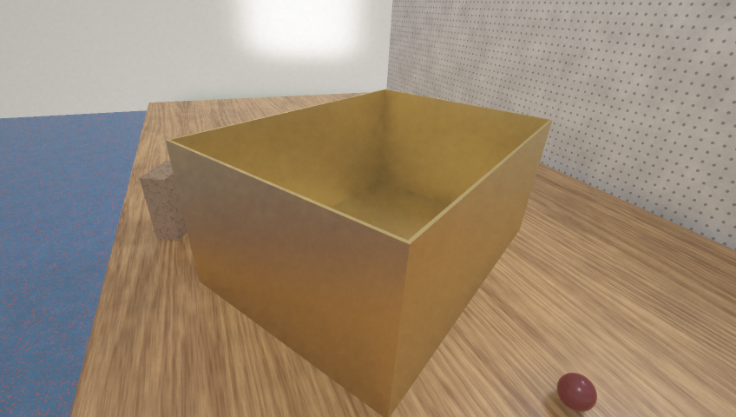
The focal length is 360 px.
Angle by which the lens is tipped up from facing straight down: 61°
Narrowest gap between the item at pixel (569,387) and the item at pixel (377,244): 10.0 centimeters
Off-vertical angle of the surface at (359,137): 0°
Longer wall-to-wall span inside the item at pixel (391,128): 35.9 centimeters
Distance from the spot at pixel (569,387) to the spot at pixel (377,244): 21.0 centimeters
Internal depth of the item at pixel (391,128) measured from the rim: 16.4 centimeters
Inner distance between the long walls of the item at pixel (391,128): 25.4 centimeters
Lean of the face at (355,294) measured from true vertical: 0°
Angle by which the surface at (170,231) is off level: 90°
